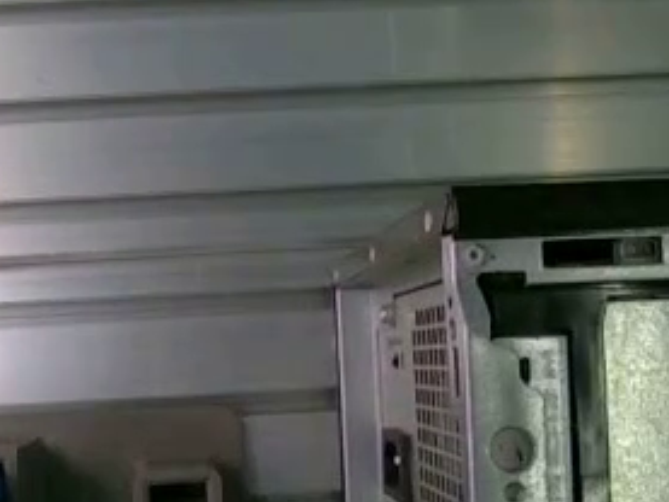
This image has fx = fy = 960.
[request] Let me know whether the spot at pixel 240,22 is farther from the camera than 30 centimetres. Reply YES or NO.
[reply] YES.
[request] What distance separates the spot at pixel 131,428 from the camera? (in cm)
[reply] It's 35.5 centimetres away.
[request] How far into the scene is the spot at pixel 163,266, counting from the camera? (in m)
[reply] The camera is 0.369 metres from the spot at pixel 163,266.
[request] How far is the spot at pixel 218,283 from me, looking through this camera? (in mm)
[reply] Roughly 371 millimetres from the viewpoint.
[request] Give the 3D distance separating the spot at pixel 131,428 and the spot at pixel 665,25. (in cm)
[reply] They're about 26.8 centimetres apart.
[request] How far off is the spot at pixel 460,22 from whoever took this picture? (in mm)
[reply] 399 millimetres from the camera.
